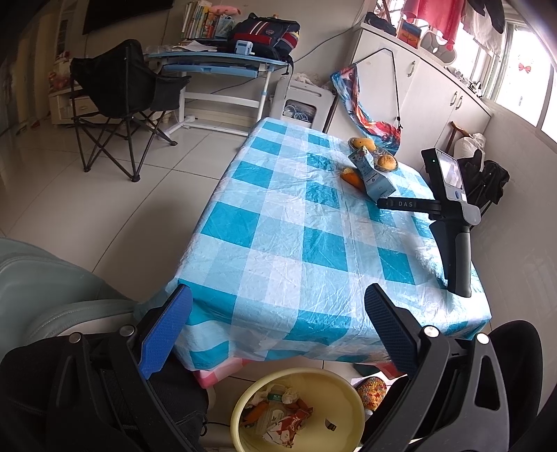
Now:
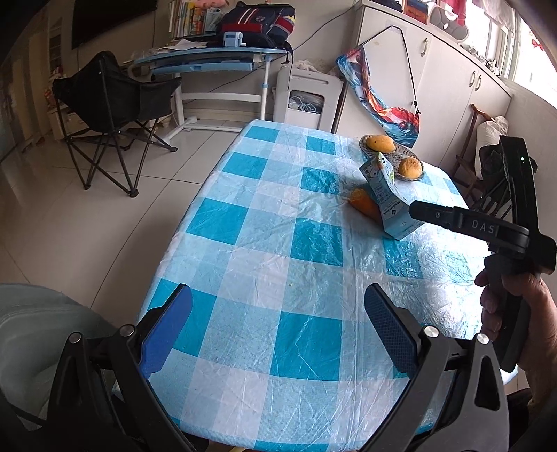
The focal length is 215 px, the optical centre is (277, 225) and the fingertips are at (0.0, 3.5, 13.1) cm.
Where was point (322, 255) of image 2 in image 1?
[326, 201]
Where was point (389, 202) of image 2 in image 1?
[370, 174]
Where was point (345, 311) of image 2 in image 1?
[345, 232]
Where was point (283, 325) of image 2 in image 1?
[306, 234]
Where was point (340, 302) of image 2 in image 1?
[341, 227]
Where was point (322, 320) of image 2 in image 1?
[330, 235]
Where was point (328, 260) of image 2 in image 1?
[330, 205]
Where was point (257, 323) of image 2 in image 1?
[289, 231]
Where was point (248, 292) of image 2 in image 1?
[281, 213]
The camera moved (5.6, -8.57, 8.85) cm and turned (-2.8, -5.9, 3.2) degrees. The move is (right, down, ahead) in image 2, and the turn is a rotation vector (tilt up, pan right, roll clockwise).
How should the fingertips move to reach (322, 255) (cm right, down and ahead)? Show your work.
In image 1: (326, 201)
Lens distortion: small
Corrected for the turn = (326, 201) rotated by (2.8, 5.9, -3.2) degrees = (349, 186)
Shift in y = 186 - 255 = -69 px
Pixels from centre = 186 - 225 = -39 px
Depth = (focal length * move down - pixels from centre * move ahead) / shift = (215 * (-8.57) - (-39) * 8.85) / (-69) = (-1842.55 - (-345.15)) / (-69) = -1497.4 / (-69) = 21.7 cm
Right of the camera ~ 4.7 cm
Down from the camera ~ 3.0 cm
From the fingertips = (right, down, depth) - fingertips = (4.7, 3.0, 21.7) - (0.0, 3.5, 13.1) = (4.7, -0.5, 8.6) cm
Between the fingers? no
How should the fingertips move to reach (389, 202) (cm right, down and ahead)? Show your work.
In image 1: (370, 174)
Lens distortion: too large to triangulate
Depth ~ 23.0 cm
Right of the camera ~ 13.3 cm
Down from the camera ~ -2.8 cm
From the fingertips = (right, down, depth) - fingertips = (13.3, -2.8, 23.0) - (0.0, 3.5, 13.1) = (13.3, -6.3, 9.9) cm
Between the fingers? no
